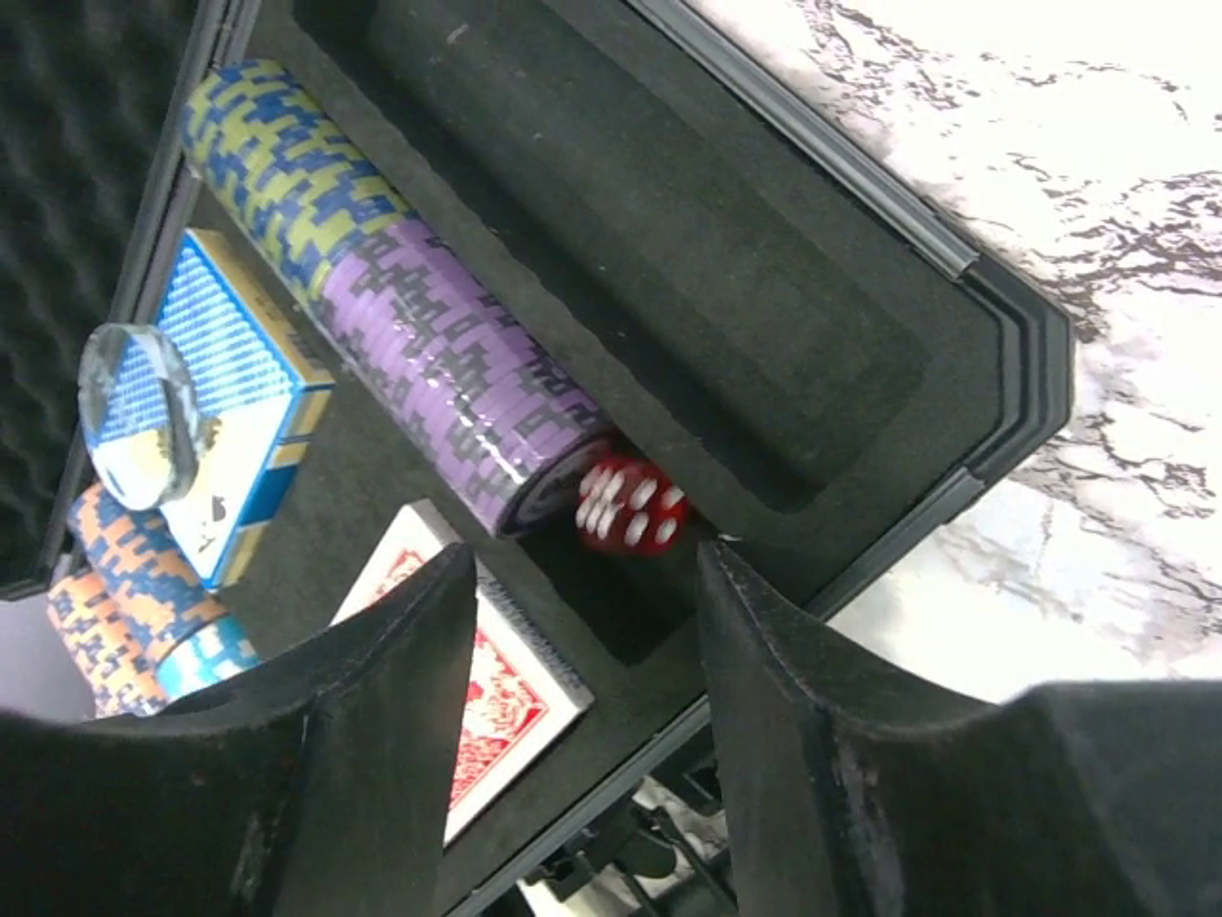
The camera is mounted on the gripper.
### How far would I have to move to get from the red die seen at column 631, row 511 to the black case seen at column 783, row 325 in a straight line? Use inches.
2.0 in

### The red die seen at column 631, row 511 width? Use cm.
2.3 cm

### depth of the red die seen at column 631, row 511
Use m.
0.153 m

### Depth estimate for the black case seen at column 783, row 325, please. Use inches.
6.2 in

